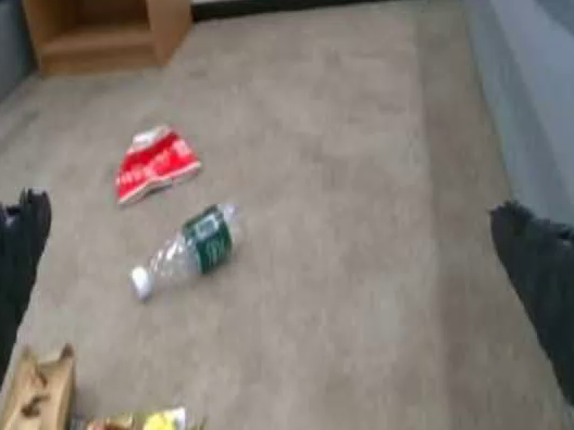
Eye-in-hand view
### Which is farther from the spot the photo was taken from, the surface at x=288, y=266 or the surface at x=202, y=143?
The surface at x=202, y=143

### Can you tell how far the surface at x=482, y=58 is from the camera? No need to be exact.
About 108 cm

### The surface at x=483, y=344 is how far from the camera? No need to be exact.
About 66 cm

### distance from the surface at x=482, y=58 to the surface at x=483, y=344? No need to be exact.
About 56 cm

### Is the surface at x=291, y=112 further back in the scene than the surface at x=250, y=331? Yes or no?
Yes

